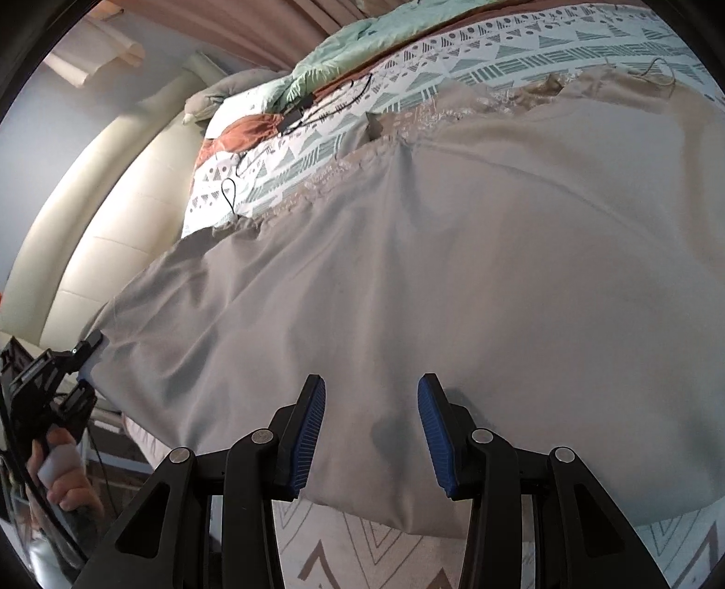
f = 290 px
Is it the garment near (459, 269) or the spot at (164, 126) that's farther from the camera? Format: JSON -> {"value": "spot at (164, 126)"}
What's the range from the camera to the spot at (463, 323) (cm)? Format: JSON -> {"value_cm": 13.8}
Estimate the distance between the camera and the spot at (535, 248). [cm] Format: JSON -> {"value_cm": 13.3}
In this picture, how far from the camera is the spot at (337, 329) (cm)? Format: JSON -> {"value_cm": 17.7}
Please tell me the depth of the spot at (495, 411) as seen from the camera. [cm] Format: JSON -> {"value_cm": 10.8}
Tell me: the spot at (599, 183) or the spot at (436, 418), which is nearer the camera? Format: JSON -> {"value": "spot at (436, 418)"}
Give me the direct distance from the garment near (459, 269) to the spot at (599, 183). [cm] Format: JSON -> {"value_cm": 11.1}
